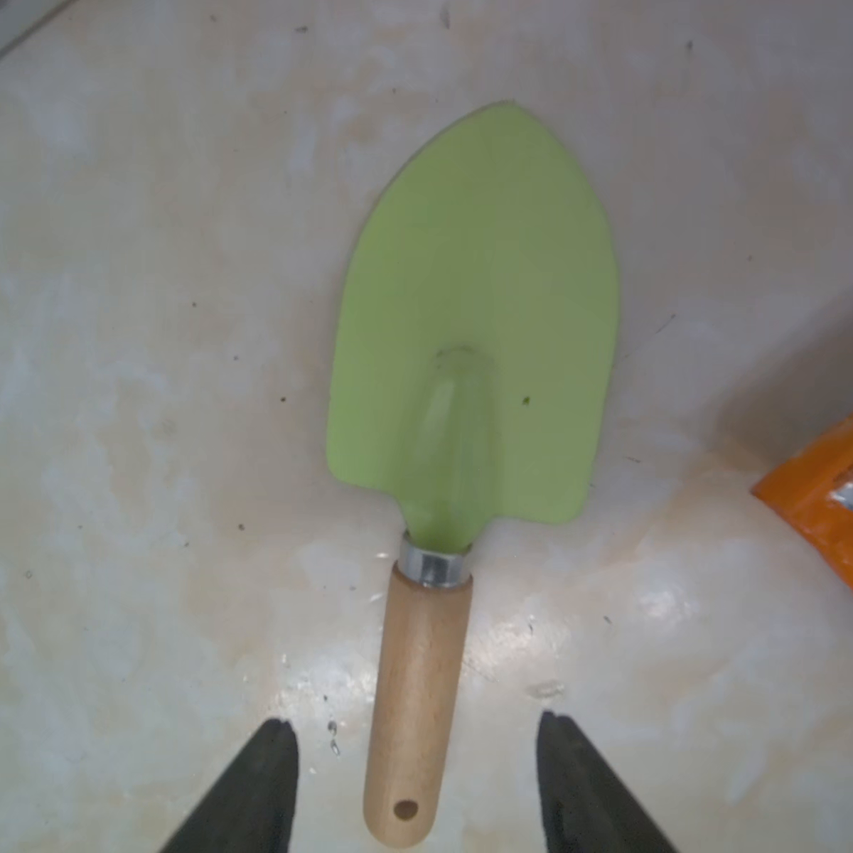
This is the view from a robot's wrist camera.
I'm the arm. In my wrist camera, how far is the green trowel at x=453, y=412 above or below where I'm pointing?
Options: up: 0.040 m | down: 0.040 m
up: 0.040 m
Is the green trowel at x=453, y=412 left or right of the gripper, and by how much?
right: 0.008 m
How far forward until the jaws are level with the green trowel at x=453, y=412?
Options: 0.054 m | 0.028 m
0.054 m
